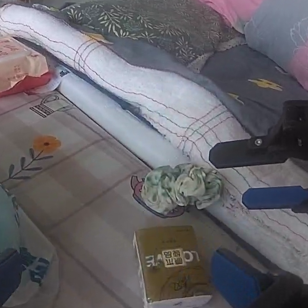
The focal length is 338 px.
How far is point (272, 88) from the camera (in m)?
0.568
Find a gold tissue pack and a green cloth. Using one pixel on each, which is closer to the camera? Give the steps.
Gold tissue pack: pixel (171, 266), depth ≈ 26.9 cm
Green cloth: pixel (180, 185), depth ≈ 30.7 cm
Depths: 26.9 < 30.7
Closer to the camera: gold tissue pack
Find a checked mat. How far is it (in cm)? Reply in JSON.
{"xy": [67, 178], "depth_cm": 37.5}
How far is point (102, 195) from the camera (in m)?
0.361
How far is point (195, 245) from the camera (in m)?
0.283
